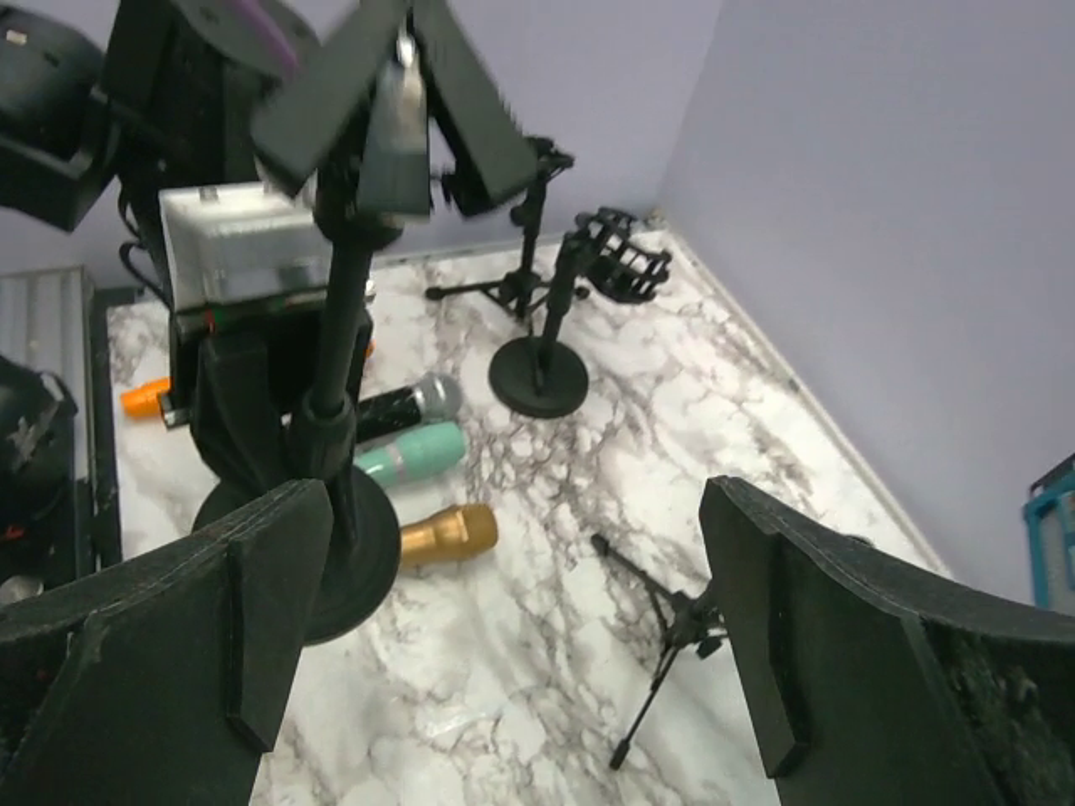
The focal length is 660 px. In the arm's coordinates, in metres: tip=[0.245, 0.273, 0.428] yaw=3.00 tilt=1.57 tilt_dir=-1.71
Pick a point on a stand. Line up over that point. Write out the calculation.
Stand: at (696, 625)
Where the gripper would land: (424, 805)
Gap right in the image ≈ 0.189 m
Gap up in the image ≈ 0.113 m
Image right, in the arm's axes = (cos(yaw), sin(yaw)) = (cos(3.00), sin(3.00)) = (-0.990, 0.141)
Image up, in the arm's axes = (-sin(yaw), cos(yaw)) = (-0.141, -0.990)
Move = gap right · image right + gap up · image up = 0.189 · (-0.990, 0.141) + 0.113 · (-0.141, -0.990) = (-0.203, -0.085) m
Goal = tip + move = (0.245, 0.273) + (-0.203, -0.085) = (0.042, 0.188) m
Distance to move = √((-0.203)² + (-0.085)²) = 0.220 m
Lined up before moving (within 0.02 m)? 0.220 ≥ 0.02, so no
